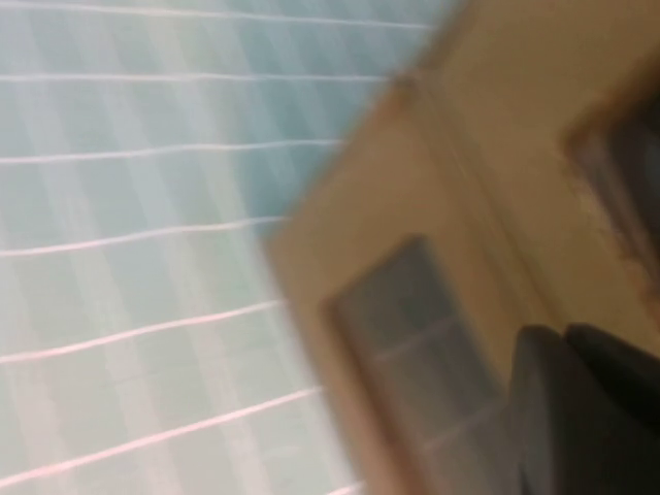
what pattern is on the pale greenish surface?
thin whitish-pink lines crossing wider pale stripes
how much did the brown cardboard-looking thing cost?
can't tell from the photo
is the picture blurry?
yes, it's pretty blurry.
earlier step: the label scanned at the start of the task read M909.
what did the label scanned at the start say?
it said M909
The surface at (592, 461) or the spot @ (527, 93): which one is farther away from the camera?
spot @ (527, 93)
